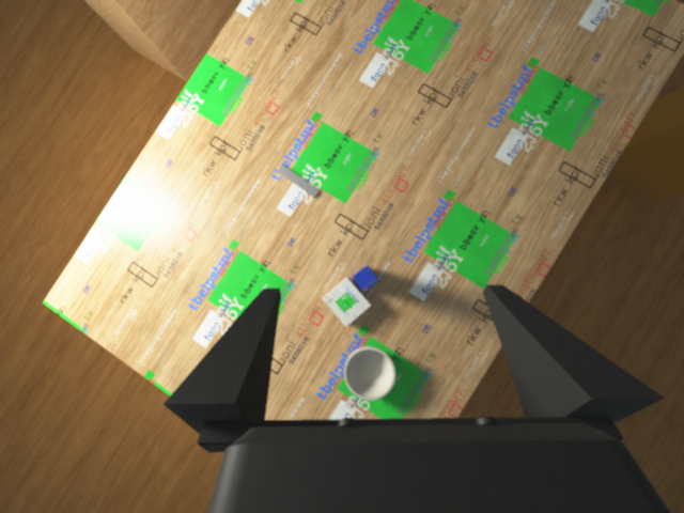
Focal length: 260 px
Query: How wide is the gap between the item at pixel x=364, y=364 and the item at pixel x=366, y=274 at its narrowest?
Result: 10.9 centimetres
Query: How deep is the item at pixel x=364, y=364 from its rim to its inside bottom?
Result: 3.3 centimetres
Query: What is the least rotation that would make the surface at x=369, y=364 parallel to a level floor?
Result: 0°
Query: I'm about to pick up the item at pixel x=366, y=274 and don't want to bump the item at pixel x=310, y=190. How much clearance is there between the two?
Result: 18.1 centimetres
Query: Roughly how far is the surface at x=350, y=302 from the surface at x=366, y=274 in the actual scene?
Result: 9.5 centimetres
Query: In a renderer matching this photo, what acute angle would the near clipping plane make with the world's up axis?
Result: 85°
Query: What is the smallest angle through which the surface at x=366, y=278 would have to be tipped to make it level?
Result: 0°
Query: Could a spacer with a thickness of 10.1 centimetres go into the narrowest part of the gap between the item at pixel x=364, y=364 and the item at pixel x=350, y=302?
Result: No
